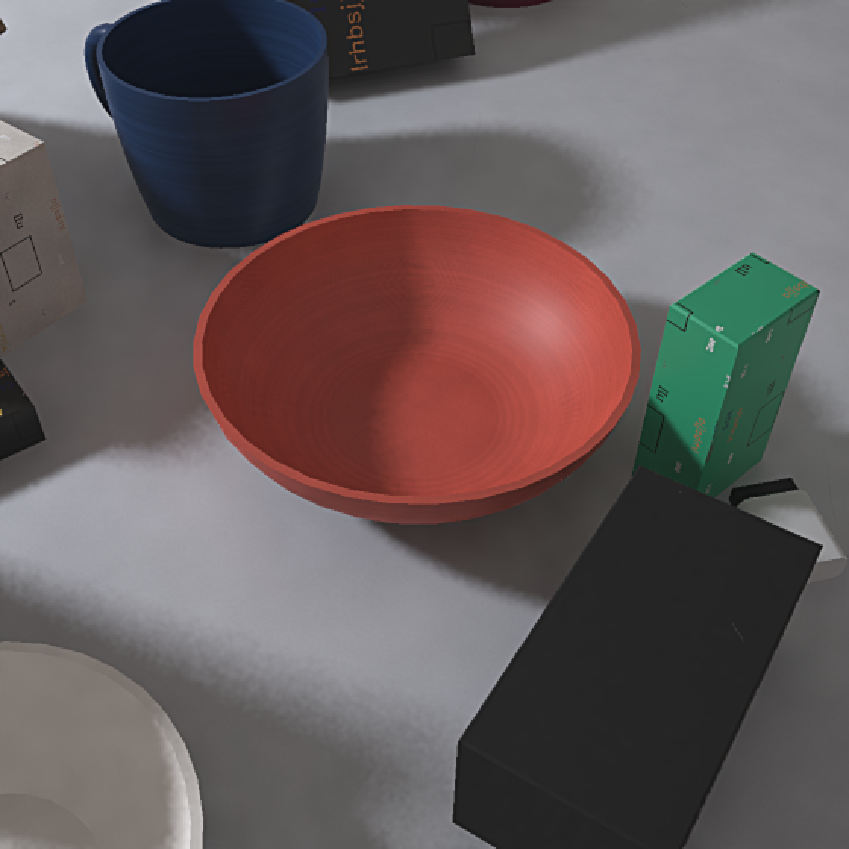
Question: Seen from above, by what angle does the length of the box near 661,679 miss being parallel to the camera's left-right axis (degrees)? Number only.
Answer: 58

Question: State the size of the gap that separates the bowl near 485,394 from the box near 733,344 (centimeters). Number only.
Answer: 0.5

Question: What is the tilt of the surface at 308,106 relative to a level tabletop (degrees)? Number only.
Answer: 87

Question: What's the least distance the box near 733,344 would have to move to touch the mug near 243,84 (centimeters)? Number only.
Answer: 19.0

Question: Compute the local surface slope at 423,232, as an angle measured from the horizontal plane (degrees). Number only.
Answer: 69

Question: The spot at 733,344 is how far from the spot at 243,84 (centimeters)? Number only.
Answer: 29.6

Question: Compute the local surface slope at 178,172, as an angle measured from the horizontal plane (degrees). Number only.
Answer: 84

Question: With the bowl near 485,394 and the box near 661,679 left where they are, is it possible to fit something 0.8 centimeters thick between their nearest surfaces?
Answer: Yes

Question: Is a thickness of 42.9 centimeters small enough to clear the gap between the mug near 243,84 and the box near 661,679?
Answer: No

